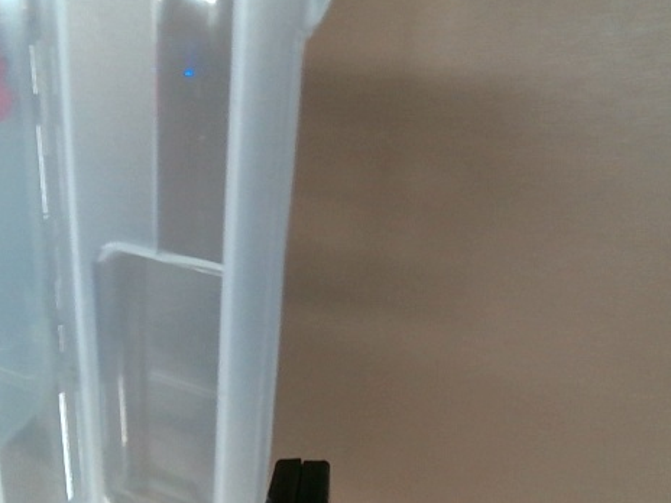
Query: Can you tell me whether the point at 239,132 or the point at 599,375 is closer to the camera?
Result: the point at 239,132
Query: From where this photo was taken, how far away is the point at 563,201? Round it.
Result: around 0.26 m
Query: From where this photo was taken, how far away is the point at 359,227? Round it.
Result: around 0.29 m
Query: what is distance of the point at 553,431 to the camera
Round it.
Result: around 0.29 m
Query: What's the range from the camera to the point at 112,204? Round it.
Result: around 0.26 m
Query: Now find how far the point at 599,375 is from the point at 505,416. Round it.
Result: around 0.05 m
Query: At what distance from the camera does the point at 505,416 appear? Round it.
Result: around 0.30 m
